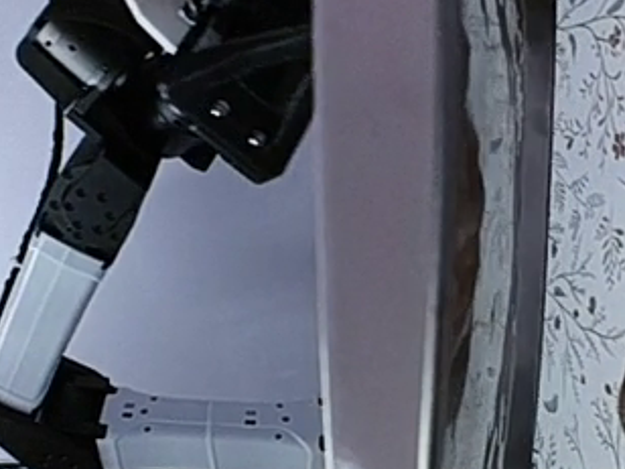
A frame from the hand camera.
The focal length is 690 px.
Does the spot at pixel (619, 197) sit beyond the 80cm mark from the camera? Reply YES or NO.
NO
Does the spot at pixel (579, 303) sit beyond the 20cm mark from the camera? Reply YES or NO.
YES
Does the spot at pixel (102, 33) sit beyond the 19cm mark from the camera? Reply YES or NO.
YES
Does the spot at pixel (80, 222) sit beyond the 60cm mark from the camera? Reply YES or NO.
NO
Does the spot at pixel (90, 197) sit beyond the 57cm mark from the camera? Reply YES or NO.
NO
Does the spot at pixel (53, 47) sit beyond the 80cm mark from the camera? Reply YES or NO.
NO
